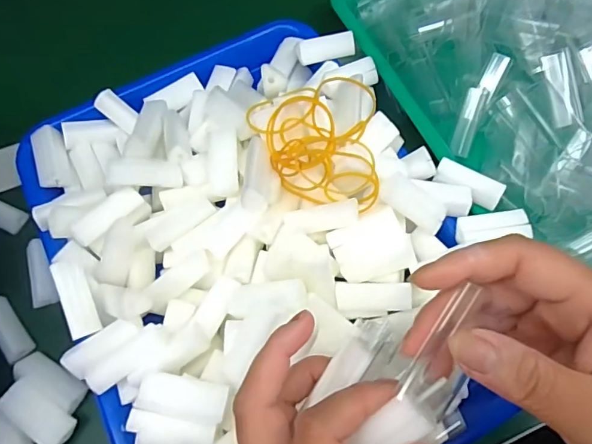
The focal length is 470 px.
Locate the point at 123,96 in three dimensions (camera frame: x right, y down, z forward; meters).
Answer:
(-0.132, -0.097, 0.364)

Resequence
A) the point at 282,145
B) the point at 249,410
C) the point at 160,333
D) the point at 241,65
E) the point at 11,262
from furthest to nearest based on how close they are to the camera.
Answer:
the point at 241,65, the point at 11,262, the point at 282,145, the point at 160,333, the point at 249,410

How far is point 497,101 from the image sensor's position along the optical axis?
347mm

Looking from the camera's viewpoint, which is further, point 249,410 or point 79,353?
point 79,353

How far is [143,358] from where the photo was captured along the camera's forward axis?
26.9cm

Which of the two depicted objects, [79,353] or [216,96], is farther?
[216,96]

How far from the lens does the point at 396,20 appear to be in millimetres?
385

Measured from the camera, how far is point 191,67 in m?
0.38

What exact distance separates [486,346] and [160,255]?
220 mm

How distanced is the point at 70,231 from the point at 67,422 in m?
0.12

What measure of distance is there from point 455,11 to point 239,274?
0.27m

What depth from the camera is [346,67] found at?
35.1cm

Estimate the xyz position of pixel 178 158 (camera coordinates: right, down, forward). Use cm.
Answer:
(-8.0, -4.4, 32.5)

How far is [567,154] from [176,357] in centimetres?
29.1

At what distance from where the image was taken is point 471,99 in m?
0.35

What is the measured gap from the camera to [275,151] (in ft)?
0.99

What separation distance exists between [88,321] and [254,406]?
141 millimetres

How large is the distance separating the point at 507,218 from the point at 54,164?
0.32 m

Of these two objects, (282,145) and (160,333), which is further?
(282,145)

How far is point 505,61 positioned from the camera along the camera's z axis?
1.134 ft

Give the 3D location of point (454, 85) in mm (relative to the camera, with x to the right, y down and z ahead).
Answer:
(125, -108, 361)

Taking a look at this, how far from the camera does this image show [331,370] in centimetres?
20.9

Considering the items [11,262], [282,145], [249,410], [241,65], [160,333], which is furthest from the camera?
[241,65]
